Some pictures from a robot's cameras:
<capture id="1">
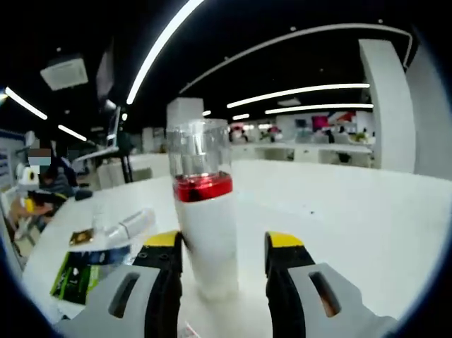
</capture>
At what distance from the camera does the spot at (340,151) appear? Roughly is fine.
1781 millimetres
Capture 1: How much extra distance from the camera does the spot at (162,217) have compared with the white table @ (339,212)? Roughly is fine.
68 millimetres
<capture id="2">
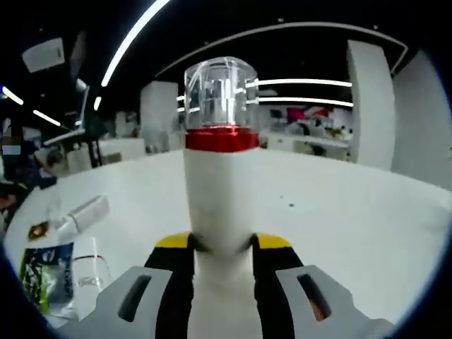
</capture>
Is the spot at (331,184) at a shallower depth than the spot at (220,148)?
No
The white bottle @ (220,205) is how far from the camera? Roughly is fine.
80 millimetres
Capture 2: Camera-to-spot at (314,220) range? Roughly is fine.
198 millimetres
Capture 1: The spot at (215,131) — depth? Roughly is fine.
85 millimetres
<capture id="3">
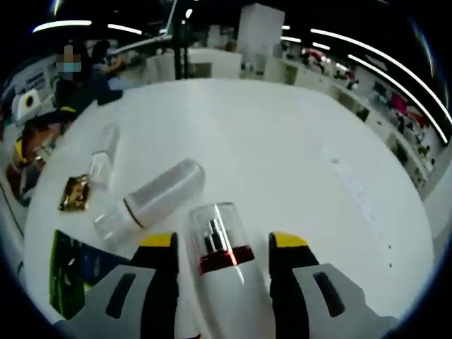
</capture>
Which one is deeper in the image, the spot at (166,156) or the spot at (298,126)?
The spot at (298,126)
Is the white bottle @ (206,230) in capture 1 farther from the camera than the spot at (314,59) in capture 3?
No
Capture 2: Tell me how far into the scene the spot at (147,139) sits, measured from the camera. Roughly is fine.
3849 millimetres
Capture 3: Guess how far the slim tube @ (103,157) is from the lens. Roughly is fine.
149 millimetres
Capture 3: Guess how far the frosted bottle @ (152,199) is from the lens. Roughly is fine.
118 millimetres
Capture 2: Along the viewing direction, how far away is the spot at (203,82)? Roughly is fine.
68 millimetres
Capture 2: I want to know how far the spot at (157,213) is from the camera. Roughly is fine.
223 millimetres
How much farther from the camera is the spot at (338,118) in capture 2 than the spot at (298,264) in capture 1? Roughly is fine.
3197 millimetres
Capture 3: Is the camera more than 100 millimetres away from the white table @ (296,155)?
Yes
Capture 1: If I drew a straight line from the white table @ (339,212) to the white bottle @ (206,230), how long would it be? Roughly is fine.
300 millimetres
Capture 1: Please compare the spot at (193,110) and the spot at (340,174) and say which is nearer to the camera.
The spot at (340,174)
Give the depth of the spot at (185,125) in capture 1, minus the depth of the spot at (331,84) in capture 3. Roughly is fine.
-1544 millimetres
